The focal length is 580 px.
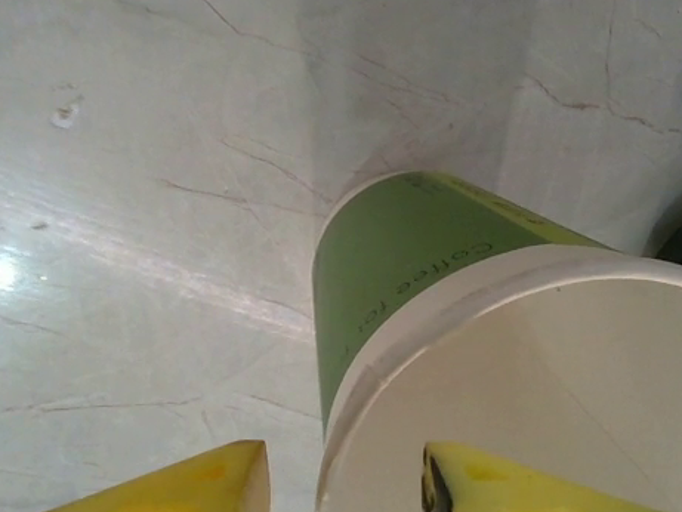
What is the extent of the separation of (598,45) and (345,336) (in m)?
0.137

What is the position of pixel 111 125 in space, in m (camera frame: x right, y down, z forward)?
(-0.067, -0.038, 0.168)

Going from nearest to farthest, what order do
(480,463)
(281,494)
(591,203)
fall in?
(480,463) < (591,203) < (281,494)

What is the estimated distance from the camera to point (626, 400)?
0.432ft

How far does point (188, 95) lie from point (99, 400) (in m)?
0.110

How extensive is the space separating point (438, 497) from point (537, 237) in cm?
4.9

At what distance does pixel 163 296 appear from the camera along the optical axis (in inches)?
7.54

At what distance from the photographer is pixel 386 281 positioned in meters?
0.112

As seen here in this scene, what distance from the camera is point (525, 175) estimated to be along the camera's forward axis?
19.7 cm

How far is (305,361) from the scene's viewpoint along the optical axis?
211mm

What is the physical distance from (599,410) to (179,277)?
129mm

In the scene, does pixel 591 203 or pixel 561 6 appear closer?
pixel 561 6

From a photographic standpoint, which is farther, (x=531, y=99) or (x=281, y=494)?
(x=281, y=494)

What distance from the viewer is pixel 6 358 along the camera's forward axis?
191 millimetres

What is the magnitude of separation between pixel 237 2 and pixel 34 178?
3.10 inches

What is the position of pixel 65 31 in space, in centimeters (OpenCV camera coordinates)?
(-7.5, -6.1, 15.7)

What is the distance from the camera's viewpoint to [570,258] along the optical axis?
0.090 meters

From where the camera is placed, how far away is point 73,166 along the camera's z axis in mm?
171

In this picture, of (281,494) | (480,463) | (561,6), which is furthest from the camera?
(281,494)

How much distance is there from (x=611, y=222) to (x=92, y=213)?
0.581ft

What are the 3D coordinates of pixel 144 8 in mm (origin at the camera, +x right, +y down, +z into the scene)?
(-54, -68, 158)

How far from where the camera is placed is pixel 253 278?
7.67 inches

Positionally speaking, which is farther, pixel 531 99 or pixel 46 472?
pixel 46 472
